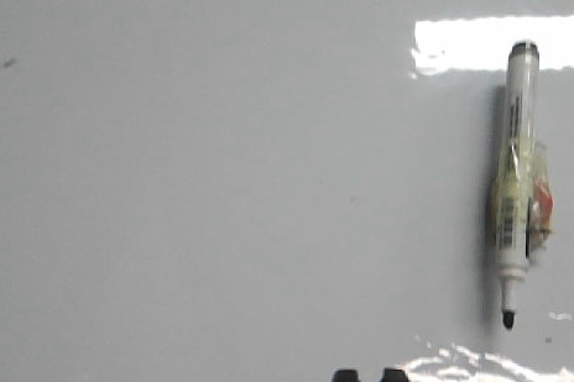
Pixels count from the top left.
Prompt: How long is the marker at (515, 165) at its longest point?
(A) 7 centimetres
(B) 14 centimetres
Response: B

